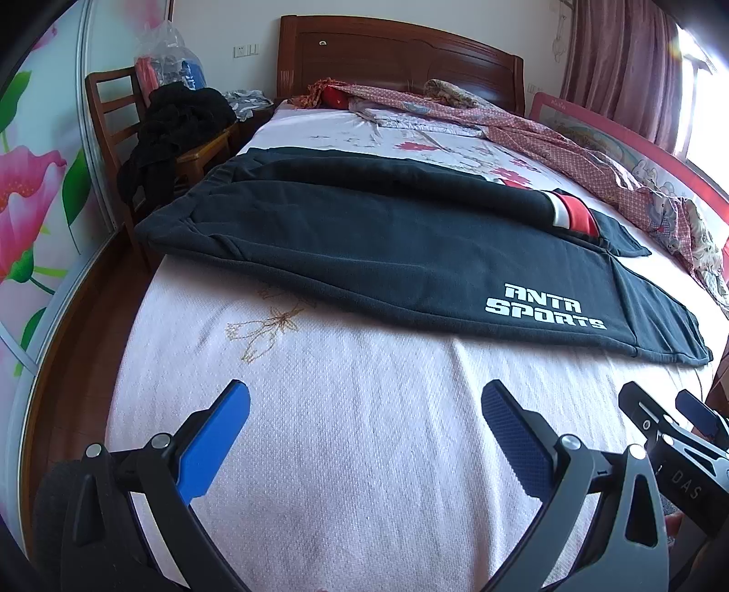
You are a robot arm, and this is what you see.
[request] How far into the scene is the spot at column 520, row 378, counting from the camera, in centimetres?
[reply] 17.0
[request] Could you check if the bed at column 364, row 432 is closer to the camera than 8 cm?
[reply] no
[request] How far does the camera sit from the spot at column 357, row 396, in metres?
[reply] 0.154
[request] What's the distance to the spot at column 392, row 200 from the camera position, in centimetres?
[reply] 30.9
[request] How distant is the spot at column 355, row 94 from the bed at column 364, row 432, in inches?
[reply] 53.0
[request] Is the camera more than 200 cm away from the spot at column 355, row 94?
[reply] no
